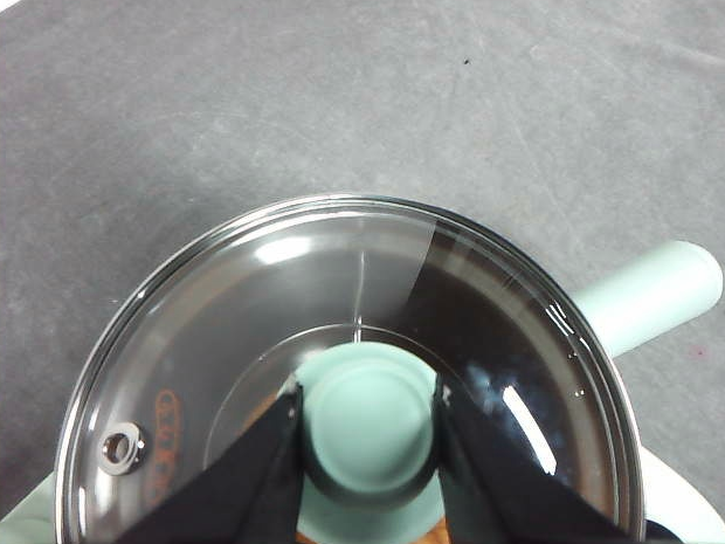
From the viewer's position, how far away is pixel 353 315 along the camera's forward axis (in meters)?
0.18

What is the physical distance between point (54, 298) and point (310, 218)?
21.1cm

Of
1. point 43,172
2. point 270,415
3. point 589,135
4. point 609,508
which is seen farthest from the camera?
point 589,135

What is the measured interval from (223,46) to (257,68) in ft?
0.11

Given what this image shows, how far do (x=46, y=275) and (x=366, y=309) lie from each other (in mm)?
232

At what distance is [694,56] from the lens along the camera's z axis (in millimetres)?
420

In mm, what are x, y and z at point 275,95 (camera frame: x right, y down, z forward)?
(-62, -126, 381)

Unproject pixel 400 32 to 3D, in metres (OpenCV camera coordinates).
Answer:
(0.030, -0.186, 0.413)

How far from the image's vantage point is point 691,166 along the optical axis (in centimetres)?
37.7

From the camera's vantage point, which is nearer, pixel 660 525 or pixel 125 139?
pixel 660 525

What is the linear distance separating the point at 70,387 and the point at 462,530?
0.863 feet

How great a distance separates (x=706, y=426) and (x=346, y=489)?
0.29 metres

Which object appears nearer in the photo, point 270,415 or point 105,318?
point 270,415

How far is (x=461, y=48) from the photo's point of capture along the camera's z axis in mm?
410

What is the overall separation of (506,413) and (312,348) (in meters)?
0.07

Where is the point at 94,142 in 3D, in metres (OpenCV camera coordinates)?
(-0.177, -0.086, 0.356)

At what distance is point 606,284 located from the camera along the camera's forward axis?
0.21 meters

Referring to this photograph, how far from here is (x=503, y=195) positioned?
35.8 centimetres

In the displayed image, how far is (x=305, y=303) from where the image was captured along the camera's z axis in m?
0.18

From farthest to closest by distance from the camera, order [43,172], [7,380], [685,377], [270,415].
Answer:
[43,172] > [685,377] > [7,380] > [270,415]

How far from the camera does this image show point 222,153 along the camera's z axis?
0.36 metres

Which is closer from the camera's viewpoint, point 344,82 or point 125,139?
point 125,139

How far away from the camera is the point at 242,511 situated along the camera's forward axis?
77 mm
